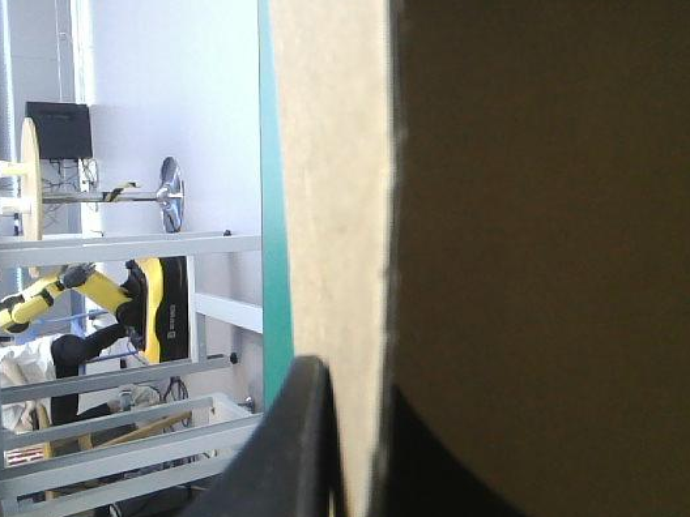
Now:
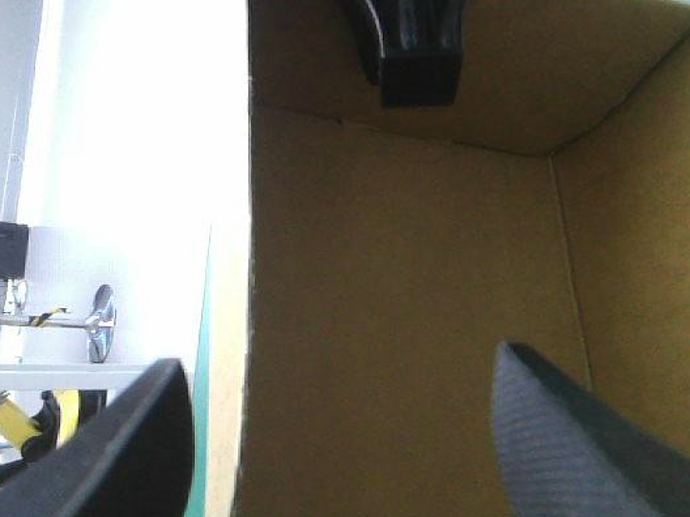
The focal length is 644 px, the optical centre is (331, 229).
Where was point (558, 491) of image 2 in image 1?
on the gripper
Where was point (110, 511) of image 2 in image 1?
on the gripper
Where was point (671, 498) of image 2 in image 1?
on the gripper
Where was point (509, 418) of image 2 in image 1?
on the gripper
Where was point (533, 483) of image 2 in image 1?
on the gripper
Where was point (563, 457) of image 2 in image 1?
on the gripper
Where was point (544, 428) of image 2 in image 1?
on the gripper
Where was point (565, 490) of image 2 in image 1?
on the gripper
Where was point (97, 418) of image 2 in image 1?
on the gripper
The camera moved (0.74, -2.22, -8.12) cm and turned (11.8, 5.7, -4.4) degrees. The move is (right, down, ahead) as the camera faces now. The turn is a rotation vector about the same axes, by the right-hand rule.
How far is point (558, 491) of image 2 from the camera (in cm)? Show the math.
Same point in image 1: it moves with the camera, so can't triangulate
Estimated depth ≈ 9.0 cm
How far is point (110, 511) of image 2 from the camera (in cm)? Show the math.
Same point in image 1: it moves with the camera, so can't triangulate
Estimated depth ≈ 8.2 cm
